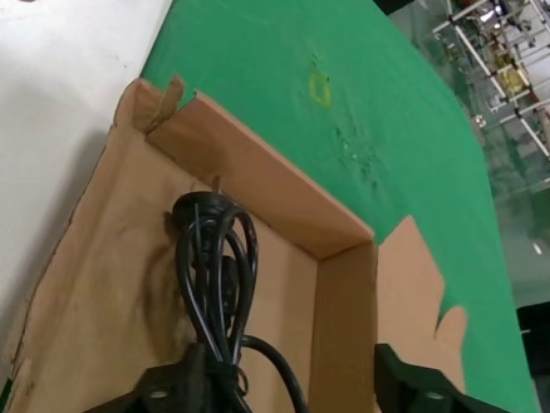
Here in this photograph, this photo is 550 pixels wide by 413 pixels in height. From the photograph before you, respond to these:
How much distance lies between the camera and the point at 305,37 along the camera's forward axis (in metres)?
0.525

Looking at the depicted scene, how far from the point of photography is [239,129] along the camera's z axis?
0.289 meters

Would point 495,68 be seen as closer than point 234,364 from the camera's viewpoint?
No

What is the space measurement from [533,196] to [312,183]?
4334mm

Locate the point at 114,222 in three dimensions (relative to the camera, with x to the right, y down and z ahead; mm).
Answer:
(-88, 9, 267)

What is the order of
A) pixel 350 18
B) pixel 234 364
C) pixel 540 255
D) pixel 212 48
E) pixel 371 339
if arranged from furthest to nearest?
pixel 540 255
pixel 350 18
pixel 212 48
pixel 371 339
pixel 234 364

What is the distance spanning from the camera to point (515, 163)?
13.570 feet

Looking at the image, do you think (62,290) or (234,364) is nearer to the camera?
(62,290)

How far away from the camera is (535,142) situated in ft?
16.018

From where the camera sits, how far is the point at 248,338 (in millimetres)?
272

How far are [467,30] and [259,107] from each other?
4.681m

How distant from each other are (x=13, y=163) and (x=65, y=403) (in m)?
0.119

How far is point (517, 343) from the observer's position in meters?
0.643

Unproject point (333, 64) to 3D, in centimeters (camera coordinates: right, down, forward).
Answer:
(6.6, -16.0, 55.0)

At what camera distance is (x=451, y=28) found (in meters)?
4.535

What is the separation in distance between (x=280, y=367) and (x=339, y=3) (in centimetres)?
51.5

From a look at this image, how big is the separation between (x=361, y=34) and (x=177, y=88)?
436mm

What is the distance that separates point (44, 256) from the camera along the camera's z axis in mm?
241

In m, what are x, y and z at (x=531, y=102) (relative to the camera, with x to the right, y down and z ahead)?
(2.365, -0.962, 4.546)

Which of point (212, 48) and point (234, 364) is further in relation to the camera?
point (212, 48)

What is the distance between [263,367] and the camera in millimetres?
315

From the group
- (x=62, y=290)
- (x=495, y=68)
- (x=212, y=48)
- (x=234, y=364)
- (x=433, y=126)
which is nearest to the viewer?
(x=62, y=290)

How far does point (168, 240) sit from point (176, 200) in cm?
2.8
